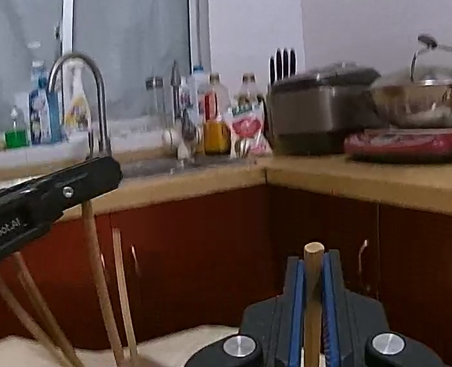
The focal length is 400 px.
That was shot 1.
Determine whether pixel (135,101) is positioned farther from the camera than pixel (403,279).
yes
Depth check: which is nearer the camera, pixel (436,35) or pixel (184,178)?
pixel (184,178)
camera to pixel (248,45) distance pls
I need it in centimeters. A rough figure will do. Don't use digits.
one hundred fifty-three centimetres
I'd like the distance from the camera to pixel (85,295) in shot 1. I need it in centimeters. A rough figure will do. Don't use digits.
seventy-eight centimetres
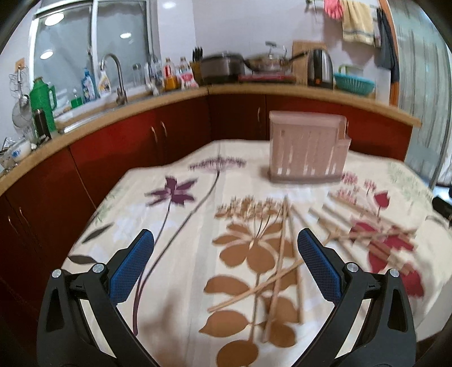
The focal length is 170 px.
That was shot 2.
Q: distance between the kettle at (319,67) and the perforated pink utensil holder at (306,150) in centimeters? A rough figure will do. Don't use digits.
sixty-six centimetres
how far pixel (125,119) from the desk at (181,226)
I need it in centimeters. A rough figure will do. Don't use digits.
fifty-three centimetres
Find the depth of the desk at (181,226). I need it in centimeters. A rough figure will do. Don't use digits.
thirty centimetres
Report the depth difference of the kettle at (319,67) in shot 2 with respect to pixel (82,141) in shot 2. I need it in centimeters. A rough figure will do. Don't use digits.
eighteen centimetres
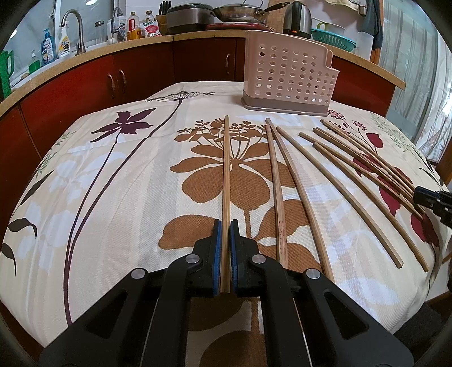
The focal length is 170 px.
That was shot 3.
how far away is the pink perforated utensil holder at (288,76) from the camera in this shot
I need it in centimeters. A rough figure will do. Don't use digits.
twenty-four centimetres
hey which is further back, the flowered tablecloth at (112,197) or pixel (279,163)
pixel (279,163)
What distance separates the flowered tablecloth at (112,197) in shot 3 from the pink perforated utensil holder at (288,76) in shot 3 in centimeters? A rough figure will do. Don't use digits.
thirty-one centimetres
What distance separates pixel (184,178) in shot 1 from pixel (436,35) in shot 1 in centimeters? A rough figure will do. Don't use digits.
eighty-six centimetres
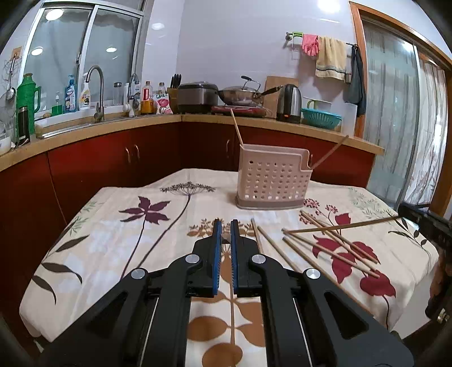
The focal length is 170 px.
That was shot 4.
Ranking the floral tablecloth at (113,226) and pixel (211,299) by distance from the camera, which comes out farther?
the floral tablecloth at (113,226)
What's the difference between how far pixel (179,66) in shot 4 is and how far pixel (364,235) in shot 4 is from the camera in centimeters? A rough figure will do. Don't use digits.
one hundred thirteen centimetres
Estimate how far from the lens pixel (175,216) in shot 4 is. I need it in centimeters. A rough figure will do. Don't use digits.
thirty-seven centimetres
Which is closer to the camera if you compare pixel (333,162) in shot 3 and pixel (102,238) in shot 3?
pixel (102,238) in shot 3
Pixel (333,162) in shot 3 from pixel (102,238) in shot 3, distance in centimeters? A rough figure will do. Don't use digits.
twenty-seven centimetres
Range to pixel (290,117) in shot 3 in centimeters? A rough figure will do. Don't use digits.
twenty-eight centimetres
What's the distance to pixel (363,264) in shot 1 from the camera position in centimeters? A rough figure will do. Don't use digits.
sixty-nine centimetres
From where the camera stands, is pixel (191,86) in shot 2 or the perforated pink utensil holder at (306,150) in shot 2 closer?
the perforated pink utensil holder at (306,150) in shot 2
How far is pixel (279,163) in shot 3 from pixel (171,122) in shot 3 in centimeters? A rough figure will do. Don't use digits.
seventeen centimetres
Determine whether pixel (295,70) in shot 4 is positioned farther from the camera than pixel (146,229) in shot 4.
yes
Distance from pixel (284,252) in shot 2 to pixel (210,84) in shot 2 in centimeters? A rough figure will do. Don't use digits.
one hundred eleven centimetres
